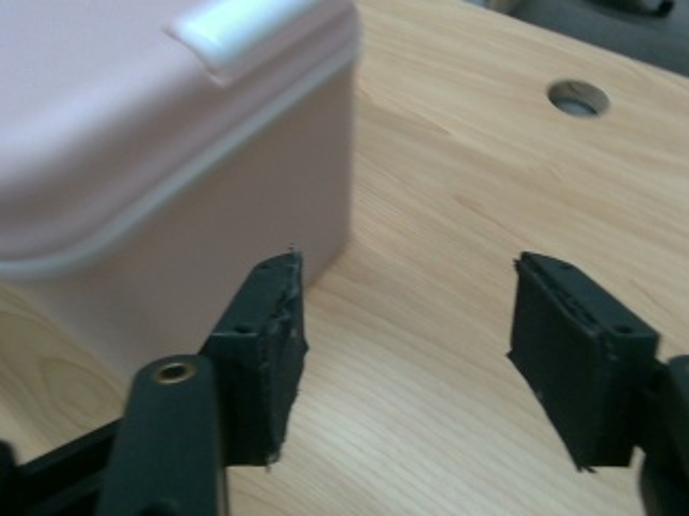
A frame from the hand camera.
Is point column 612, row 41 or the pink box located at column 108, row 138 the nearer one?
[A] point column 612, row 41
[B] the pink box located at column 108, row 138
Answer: [B] the pink box located at column 108, row 138
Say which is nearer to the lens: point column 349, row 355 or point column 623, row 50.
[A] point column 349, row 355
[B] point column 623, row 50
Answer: [A] point column 349, row 355
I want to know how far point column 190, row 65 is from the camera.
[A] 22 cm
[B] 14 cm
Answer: [B] 14 cm
